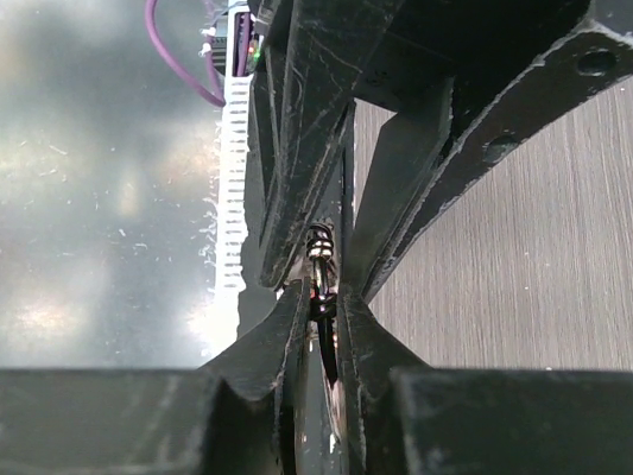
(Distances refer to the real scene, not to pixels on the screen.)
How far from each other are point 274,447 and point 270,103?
0.428ft

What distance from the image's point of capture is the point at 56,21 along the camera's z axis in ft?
1.773

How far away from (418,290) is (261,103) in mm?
329

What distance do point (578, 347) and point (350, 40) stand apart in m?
0.444

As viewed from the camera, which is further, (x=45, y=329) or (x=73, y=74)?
(x=73, y=74)

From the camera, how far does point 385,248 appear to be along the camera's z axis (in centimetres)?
14.8

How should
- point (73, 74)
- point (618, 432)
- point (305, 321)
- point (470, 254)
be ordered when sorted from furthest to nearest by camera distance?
point (73, 74) → point (470, 254) → point (305, 321) → point (618, 432)

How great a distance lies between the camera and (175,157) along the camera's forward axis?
500 millimetres

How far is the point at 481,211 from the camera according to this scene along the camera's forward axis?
46.8cm

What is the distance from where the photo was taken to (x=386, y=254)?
0.149 m

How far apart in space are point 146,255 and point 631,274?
0.488 metres

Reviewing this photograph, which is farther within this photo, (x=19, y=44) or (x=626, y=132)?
(x=19, y=44)

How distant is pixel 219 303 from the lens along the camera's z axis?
471mm

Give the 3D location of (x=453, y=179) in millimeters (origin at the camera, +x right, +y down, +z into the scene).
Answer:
(40, -17, 134)

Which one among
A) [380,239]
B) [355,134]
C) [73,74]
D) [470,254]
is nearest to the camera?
[380,239]

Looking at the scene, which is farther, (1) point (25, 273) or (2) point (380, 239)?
(1) point (25, 273)

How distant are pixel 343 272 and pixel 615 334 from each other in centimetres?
39.3

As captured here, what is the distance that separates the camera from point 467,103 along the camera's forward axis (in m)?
0.123

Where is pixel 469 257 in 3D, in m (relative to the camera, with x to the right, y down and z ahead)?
(0.154, 0.020, 0.461)

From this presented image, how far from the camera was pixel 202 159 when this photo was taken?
0.497 metres

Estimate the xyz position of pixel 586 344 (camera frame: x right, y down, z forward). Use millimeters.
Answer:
(261, 104, 439)

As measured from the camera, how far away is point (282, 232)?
0.142 meters
